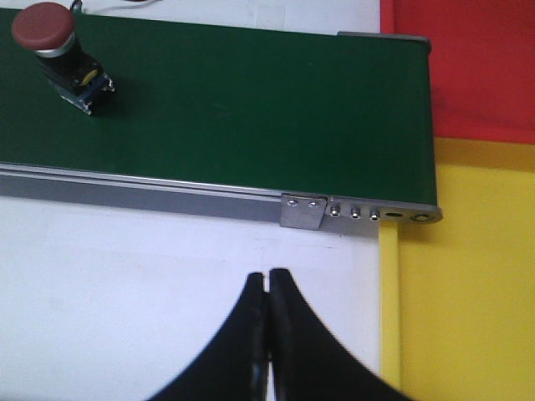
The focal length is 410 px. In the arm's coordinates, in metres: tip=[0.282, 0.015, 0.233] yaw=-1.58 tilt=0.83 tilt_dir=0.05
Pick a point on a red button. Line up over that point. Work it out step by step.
Red button: pixel (43, 25)
Spot straight below the gripper: (293, 363)
Gap right in the image ≈ -0.140 m
Gap up in the image ≈ 0.188 m
Image right, in the arm's axes = (cos(yaw), sin(yaw)) = (cos(-1.58), sin(-1.58)) = (-0.009, -1.000)
Image up, in the arm's axes = (-sin(yaw), cos(yaw)) = (1.000, -0.009)
Move = gap right * image right + gap up * image up = -0.140 * (-0.009, -1.000) + 0.188 * (1.000, -0.009) = (0.189, 0.138) m
New position = tip + move = (0.282, 0.015) + (0.189, 0.138) = (0.471, 0.153) m
Length of the move = sqrt(0.189^2 + 0.138^2) = 0.234 m
Lined up before the move (within 0.02 m)? 0.234 >= 0.02, so no
